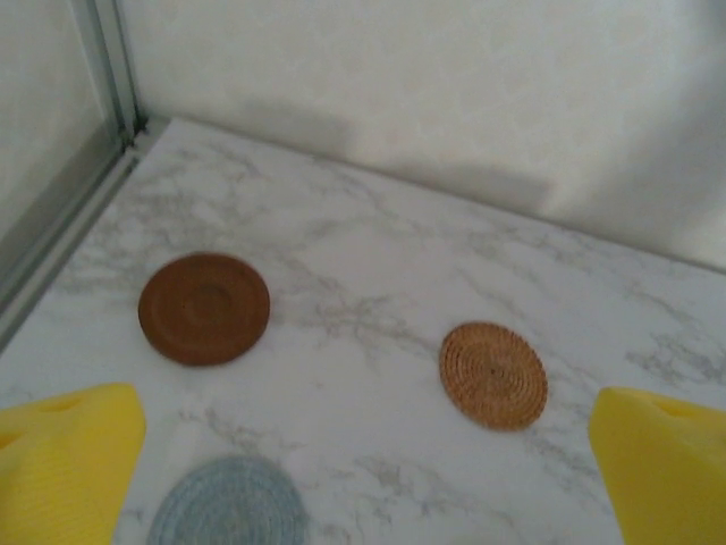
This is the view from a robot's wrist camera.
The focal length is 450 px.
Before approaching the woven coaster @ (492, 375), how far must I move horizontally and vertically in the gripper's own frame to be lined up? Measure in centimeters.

right: 12, down: 21

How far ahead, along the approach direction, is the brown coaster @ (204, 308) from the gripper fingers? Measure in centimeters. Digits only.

25

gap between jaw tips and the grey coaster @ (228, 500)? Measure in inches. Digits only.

11

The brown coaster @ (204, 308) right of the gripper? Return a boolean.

false

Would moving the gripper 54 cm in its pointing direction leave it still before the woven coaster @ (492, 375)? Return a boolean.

false

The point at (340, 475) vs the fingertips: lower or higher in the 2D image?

lower

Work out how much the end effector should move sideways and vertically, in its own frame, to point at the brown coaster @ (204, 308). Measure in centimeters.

left: 14, down: 15

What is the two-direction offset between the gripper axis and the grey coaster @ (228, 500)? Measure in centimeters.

left: 10, down: 22

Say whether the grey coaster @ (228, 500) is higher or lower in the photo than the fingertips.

lower

